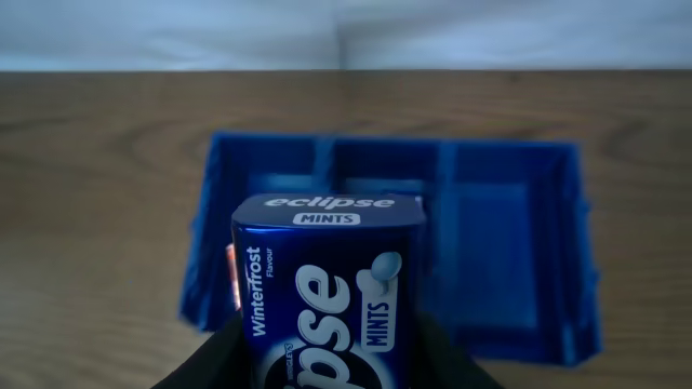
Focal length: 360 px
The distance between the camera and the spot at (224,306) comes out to 31.3 centimetres.
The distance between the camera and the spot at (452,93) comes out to 39.3 centimetres.
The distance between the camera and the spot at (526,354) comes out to 28.3 centimetres.
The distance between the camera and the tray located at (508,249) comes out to 33.2 centimetres.
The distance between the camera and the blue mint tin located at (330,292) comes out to 6.7 centimetres.
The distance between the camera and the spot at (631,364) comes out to 29.8 centimetres.
